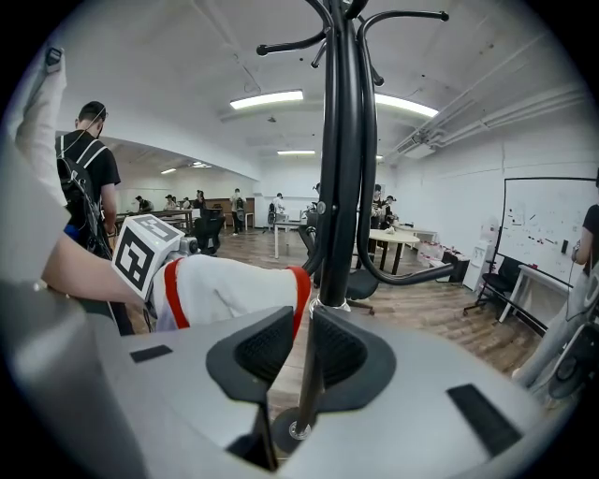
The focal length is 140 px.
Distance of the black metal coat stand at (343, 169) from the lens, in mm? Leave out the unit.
123
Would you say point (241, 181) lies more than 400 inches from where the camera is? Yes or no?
No
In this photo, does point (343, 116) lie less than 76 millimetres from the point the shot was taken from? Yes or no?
No
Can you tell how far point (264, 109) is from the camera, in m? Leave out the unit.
2.602
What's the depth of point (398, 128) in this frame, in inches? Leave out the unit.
110.8
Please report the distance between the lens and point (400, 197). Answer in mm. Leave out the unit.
4738
